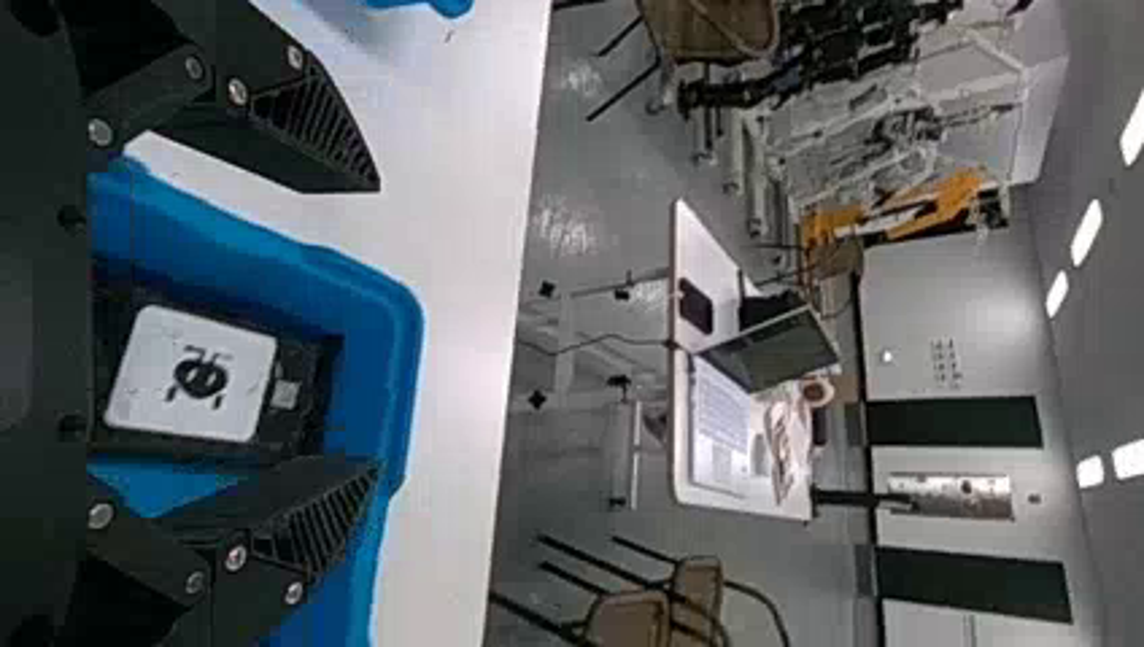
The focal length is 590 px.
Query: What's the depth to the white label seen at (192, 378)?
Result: 283 mm
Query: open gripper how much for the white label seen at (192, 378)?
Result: 66 mm
